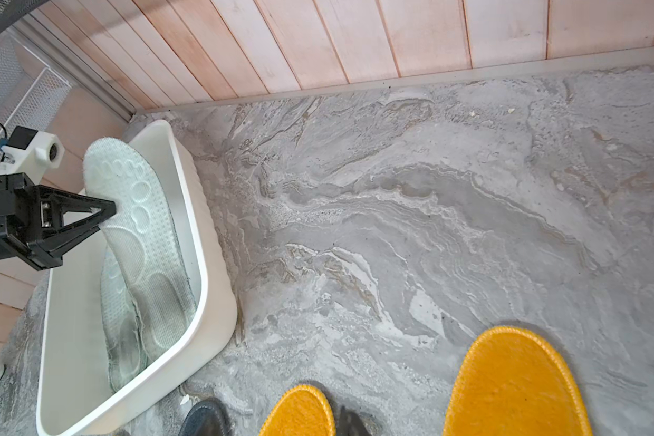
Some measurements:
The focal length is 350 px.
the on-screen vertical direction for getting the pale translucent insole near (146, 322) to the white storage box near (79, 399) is down
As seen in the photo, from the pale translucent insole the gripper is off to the right.
